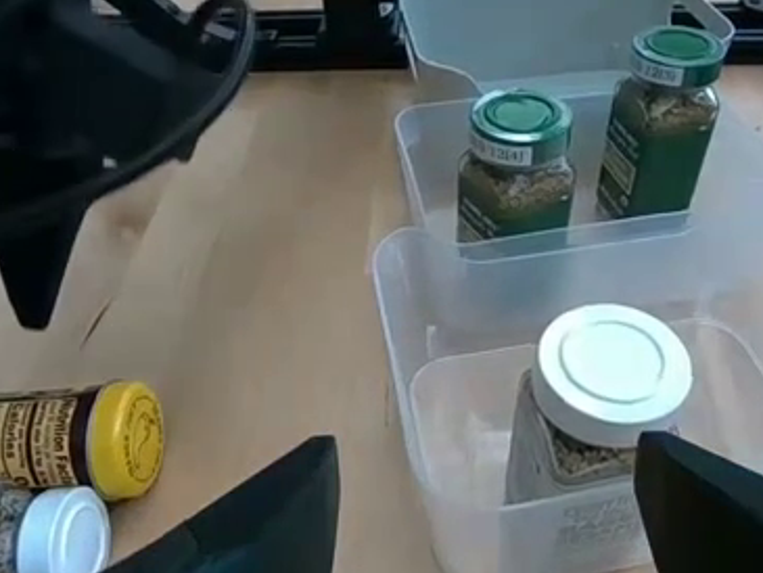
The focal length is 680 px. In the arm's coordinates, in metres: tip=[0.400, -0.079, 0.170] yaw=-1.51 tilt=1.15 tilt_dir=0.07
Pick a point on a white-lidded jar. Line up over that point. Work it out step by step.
White-lidded jar: at (609, 396)
Going straight down, the gripper lands: below the picture
Offset right in the picture: about 0.038 m
Offset up in the picture: about 0.066 m
Picture right, in the arm's axes = (cos(yaw), sin(yaw)) = (cos(-1.51), sin(-1.51)) = (0.061, -0.998)
Picture up, in the arm's axes = (-sin(yaw), cos(yaw)) = (0.998, 0.061)
Move = offset right * picture right + offset up * picture up = 0.038 * (0.061, -0.998) + 0.066 * (0.998, 0.061) = (0.068, -0.034) m
New position = tip + move = (0.400, -0.079) + (0.068, -0.034) = (0.468, -0.113) m
Distance to move = sqrt(0.068^2 + (-0.034)^2) = 0.076 m
Lined up before moving (within 0.02 m)? 0.076 >= 0.02, so no
